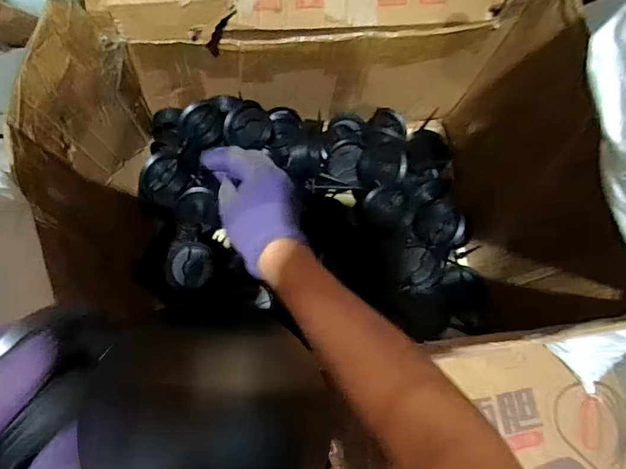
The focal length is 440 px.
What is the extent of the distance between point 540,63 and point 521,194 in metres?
0.179

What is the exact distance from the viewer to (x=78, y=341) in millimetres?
183

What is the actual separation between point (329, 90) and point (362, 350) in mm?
528

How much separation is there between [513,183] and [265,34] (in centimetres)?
42.7

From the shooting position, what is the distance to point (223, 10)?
56.4 centimetres

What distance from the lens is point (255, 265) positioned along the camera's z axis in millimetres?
376

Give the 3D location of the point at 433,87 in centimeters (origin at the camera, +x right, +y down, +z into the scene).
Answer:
(19.9, -24.9, 80.1)

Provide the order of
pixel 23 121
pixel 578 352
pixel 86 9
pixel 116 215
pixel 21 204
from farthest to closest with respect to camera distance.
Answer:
pixel 578 352 > pixel 116 215 > pixel 86 9 > pixel 23 121 > pixel 21 204

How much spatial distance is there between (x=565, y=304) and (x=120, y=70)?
780 millimetres

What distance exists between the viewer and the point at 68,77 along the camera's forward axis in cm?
52.8

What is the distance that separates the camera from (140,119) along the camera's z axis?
0.716 meters

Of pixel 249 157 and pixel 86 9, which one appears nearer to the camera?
pixel 249 157

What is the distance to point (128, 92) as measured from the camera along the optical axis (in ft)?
2.147

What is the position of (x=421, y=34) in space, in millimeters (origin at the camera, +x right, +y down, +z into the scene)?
(143, -272, 642)

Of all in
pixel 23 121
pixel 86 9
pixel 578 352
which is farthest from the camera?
pixel 578 352

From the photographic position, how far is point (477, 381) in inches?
29.23

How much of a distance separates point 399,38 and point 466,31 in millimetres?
88

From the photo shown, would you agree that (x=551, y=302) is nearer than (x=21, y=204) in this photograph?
No

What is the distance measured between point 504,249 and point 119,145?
0.626 meters

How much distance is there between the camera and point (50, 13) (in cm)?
49.0

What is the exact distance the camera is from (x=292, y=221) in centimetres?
39.1

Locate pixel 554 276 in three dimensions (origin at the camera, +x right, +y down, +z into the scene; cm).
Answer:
(31.3, 5.8, 62.3)
